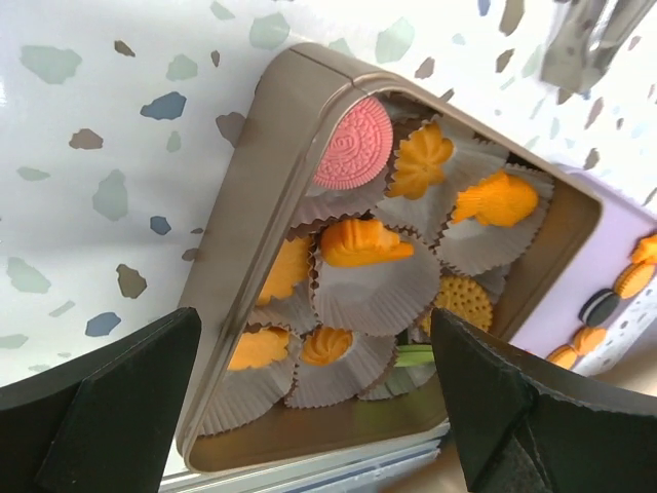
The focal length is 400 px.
Prompt: To guard the orange fish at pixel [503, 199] against a sideways collision with the swirl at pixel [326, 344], on which side of the orange fish should a bumper go, left or right?
Response: Left.

Prompt: If a cord tied at the lens exactly reached the orange cookie at pixel [589, 338], would it be too short for the orange fish?
Response: No.

Prompt: If this photo were printed on thin paper and held up to a light, would the orange cookie at pixel [589, 338] look to the left or right of the pink round cookie at pixel [356, 154] when seen from the back?
Response: Left.

Prompt: In image pixels, stepping by dx = x of the swirl minus x of the orange fish moves you which way, right or left?
Response: Left.

Prompt: Is the orange cookie at pixel [589, 338] inside a full-height crop that spans from the image's right edge to the gripper?
Response: Yes.

Prompt: Rejecting the object shown lower in the frame, which of the orange fish or the swirl would be chosen?
Response: The orange fish.

